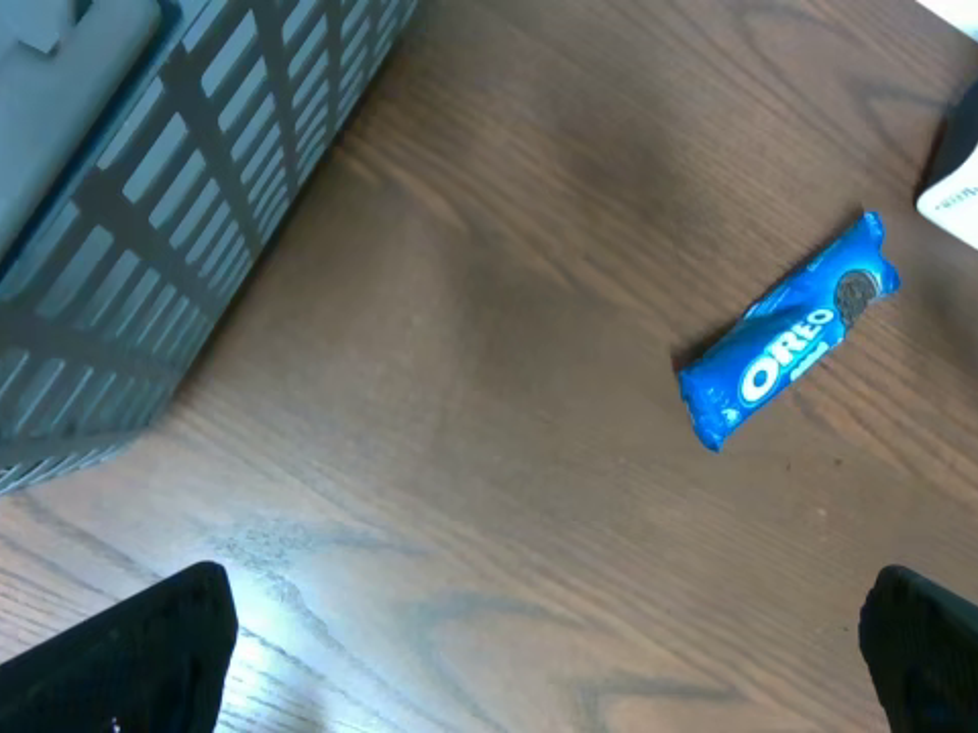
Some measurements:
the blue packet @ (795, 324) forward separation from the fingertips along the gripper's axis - 313 millimeters
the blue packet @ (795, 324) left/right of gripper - Right
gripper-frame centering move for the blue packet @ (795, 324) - Right by 157 millimeters / down by 86 millimeters
